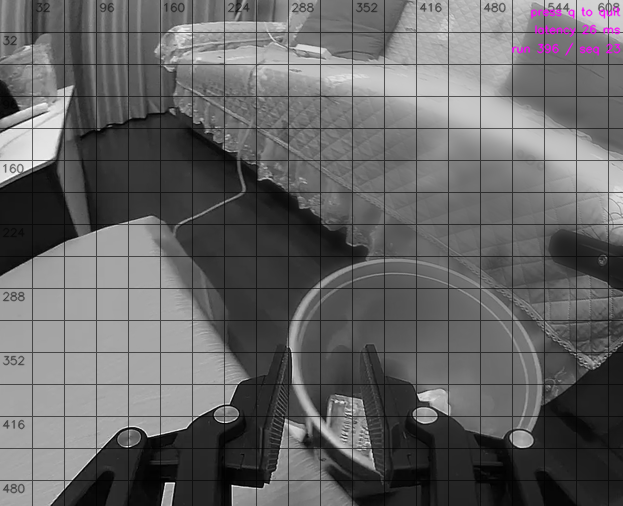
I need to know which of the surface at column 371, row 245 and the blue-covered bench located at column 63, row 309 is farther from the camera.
the surface at column 371, row 245
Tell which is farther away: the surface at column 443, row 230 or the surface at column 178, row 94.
the surface at column 178, row 94
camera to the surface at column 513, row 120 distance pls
503 mm
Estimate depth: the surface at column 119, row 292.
249 mm
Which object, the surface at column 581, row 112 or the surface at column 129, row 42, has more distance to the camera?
the surface at column 129, row 42
